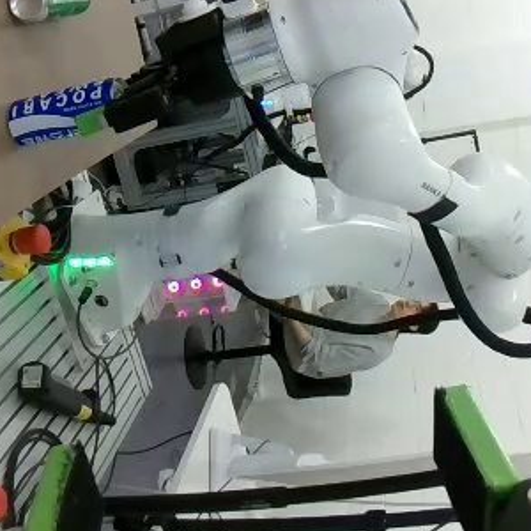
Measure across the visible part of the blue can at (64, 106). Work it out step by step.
Real size ≈ 5.0 cm
Opposite edges: (61, 90), (70, 135)
Size in pixels = sqrt((70 - 61)^2 + (135 - 90)^2) = 46 px
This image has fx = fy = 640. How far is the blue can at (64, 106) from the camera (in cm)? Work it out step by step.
Distance = focal length * real size / size in pixels = 640 * 5.0 / 46 = 69.6 cm
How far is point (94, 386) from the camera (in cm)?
100.9
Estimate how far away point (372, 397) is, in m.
3.65
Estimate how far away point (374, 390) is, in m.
3.72
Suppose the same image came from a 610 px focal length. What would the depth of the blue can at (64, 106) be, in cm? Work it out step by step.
Distance = focal length * real size / size in pixels = 610 * 5.0 / 46 = 66.3 cm
